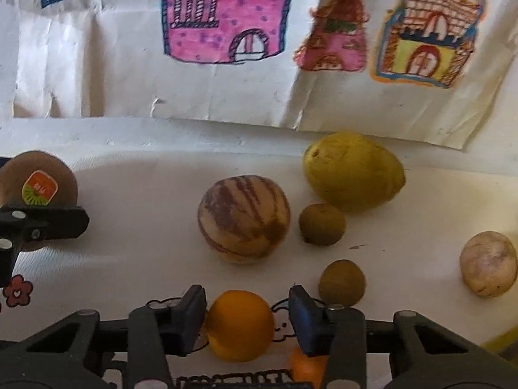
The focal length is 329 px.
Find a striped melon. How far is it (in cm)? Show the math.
Position in the image: (244, 219)
Endpoints: (200, 228), (290, 208)
Span in pixels = √((290 - 200)² + (228 - 208)²) = 92 px
Actual span ≈ 4.8 cm
Distance = focal length × actual span / span in pixels = 329 × 4.8 / 92 = 17.2 cm
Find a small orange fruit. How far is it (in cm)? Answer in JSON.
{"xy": [239, 325], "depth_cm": 13.8}
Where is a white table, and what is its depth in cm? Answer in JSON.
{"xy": [139, 193], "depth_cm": 21.4}
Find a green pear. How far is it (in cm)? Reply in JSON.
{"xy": [352, 173], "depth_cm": 19.4}
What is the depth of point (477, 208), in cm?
25.3
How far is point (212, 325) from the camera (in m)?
0.143
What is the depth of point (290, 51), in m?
0.181
